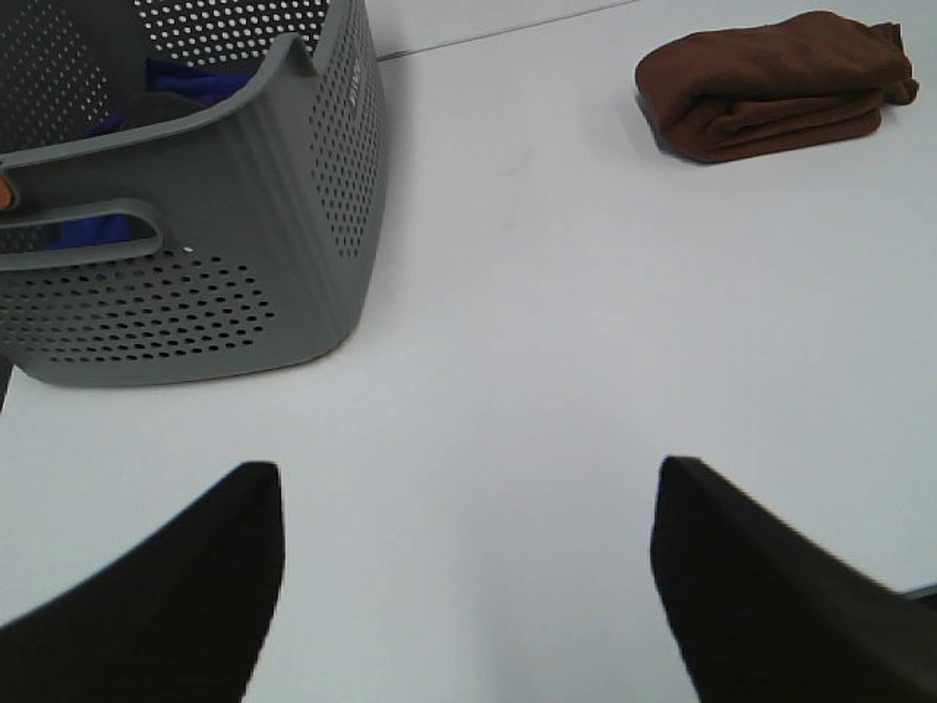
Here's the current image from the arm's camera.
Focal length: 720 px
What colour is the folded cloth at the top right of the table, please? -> Brown
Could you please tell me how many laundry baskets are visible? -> One
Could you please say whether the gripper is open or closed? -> Open
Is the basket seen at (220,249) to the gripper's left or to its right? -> left
